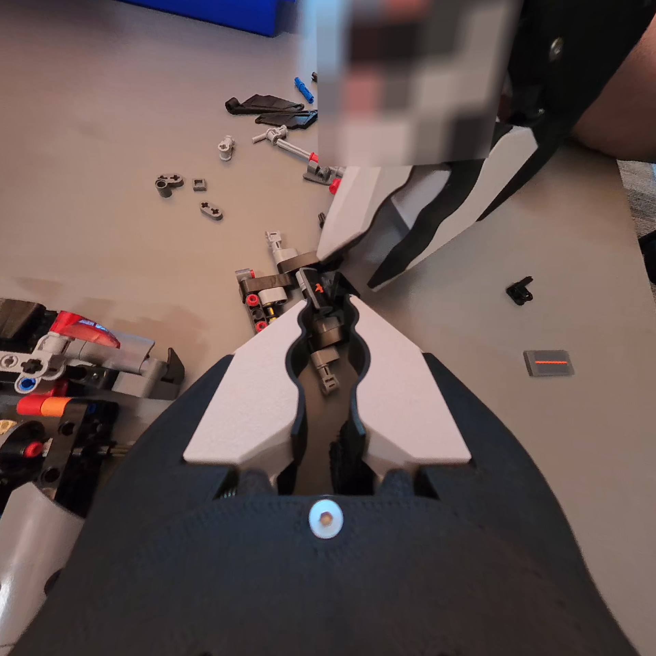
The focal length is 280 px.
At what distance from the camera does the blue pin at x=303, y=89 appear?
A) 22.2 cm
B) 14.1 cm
A
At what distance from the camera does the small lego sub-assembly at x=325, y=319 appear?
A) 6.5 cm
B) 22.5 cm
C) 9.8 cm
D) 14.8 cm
D
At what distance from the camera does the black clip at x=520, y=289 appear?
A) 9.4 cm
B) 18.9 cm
B
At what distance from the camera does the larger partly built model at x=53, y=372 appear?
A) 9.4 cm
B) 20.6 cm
A
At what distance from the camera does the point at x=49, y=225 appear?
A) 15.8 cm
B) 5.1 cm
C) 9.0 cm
A
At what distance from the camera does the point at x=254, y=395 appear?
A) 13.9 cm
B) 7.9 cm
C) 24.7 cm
B
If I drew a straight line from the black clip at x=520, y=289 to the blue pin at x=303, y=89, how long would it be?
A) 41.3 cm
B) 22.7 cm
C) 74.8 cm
B
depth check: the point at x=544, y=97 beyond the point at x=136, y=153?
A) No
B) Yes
A
